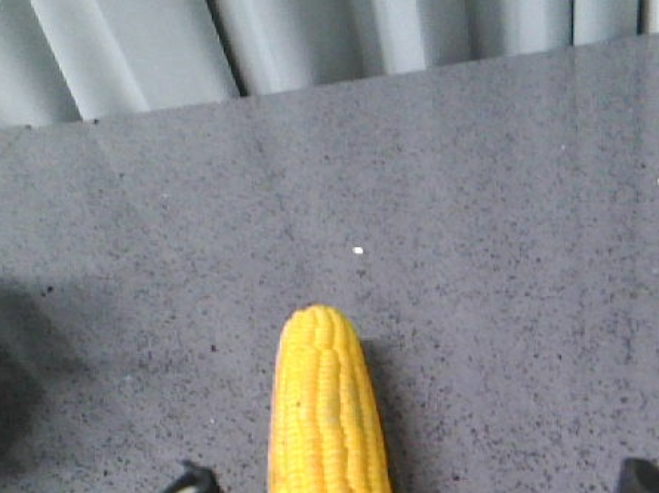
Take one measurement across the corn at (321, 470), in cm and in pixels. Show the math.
Physical span ≈ 4.7 cm
Opposite edges: (270, 470), (387, 470)
Span in pixels = 387 − 270 = 117 px
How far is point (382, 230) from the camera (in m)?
0.471
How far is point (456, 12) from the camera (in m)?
0.635
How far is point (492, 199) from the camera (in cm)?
47.7
